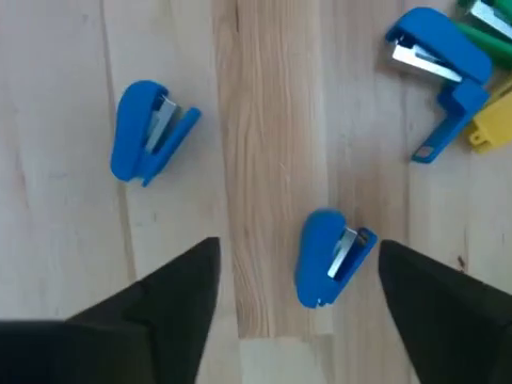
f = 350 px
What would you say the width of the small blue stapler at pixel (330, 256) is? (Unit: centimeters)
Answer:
Around 2.6 cm, I'd say.
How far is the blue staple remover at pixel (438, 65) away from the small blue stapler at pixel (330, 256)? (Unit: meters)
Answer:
Around 0.084 m, point to point.
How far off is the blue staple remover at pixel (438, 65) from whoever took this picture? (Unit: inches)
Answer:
Depth: 5.0 in.
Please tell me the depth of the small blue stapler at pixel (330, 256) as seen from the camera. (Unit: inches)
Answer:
5.6 in from the camera.
